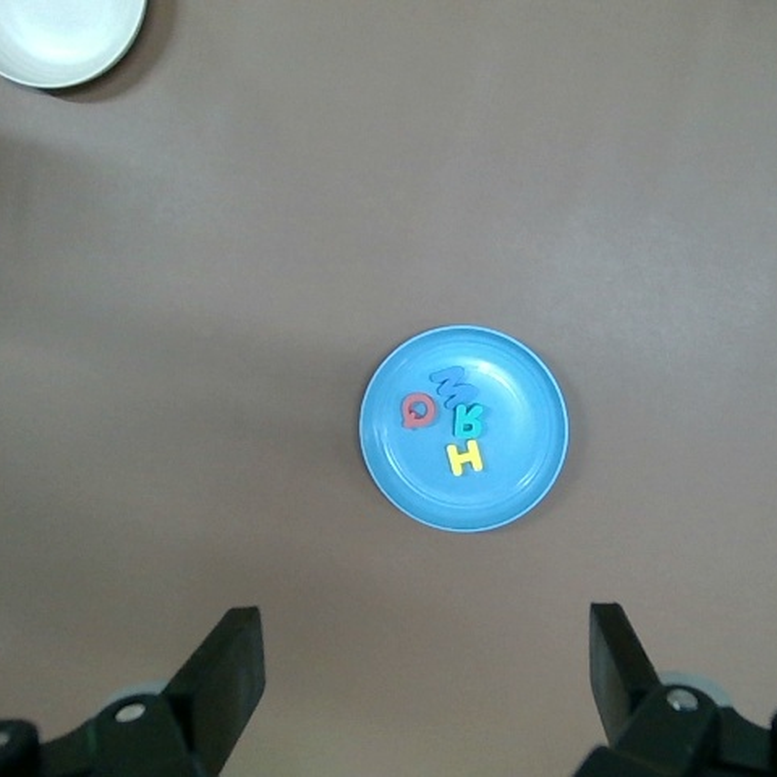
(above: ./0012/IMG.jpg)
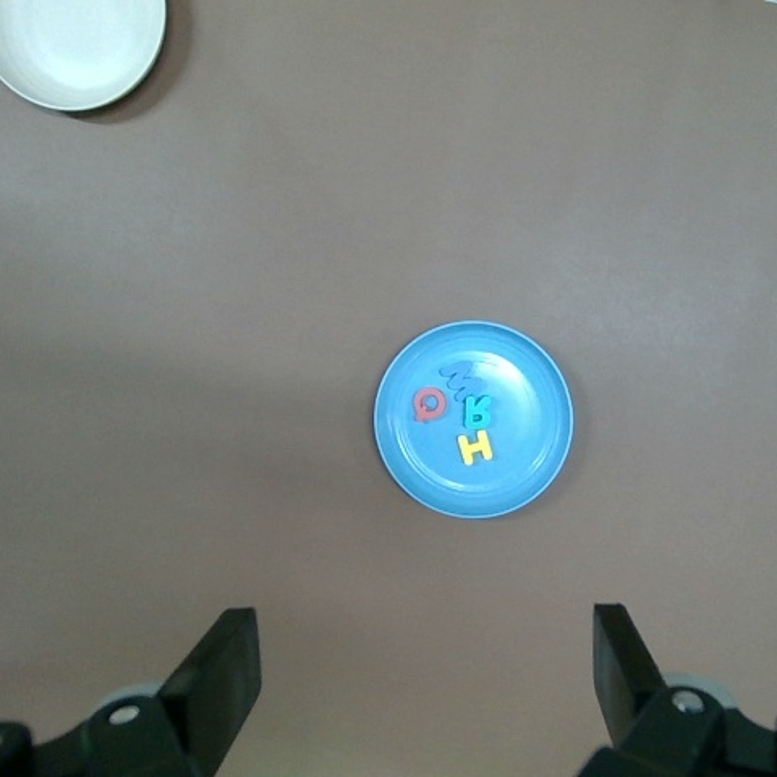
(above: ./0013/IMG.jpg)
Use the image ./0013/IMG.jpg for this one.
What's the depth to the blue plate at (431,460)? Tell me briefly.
Approximately 644 mm.

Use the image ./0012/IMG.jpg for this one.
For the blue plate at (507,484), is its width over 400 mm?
No

